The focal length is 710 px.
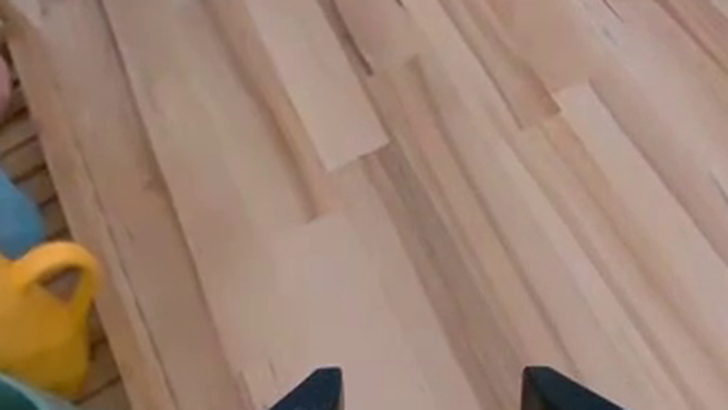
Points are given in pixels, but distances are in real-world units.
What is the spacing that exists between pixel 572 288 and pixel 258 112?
222mm

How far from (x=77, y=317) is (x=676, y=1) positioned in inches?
15.36

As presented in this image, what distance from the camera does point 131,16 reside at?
0.519 metres

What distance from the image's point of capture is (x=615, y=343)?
34.9 centimetres

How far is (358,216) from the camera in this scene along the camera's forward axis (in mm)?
410

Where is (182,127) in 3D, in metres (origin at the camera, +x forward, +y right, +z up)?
(0.464, -0.116, 0.048)

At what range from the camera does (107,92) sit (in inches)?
19.30

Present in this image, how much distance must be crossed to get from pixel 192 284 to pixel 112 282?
0.154 ft

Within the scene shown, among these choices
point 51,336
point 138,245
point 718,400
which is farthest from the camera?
point 138,245

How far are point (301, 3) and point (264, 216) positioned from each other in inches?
6.32

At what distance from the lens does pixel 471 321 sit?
36.8cm

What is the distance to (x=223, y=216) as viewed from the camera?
1.402 ft

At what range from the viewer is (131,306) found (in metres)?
0.406

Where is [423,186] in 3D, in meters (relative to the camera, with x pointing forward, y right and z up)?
(0.411, 0.034, 0.010)

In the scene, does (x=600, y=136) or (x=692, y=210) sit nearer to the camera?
(x=692, y=210)

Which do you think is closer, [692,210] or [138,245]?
[692,210]

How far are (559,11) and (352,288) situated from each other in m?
0.217

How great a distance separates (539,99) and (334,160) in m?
0.126

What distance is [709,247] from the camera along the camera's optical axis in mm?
363

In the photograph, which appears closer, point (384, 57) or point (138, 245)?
point (138, 245)

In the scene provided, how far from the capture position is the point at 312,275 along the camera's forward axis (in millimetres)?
398

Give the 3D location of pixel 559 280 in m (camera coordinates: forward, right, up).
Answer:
(0.370, 0.102, -0.040)

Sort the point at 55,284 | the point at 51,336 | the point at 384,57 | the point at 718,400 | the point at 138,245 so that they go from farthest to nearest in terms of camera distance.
1. the point at 384,57
2. the point at 138,245
3. the point at 55,284
4. the point at 51,336
5. the point at 718,400
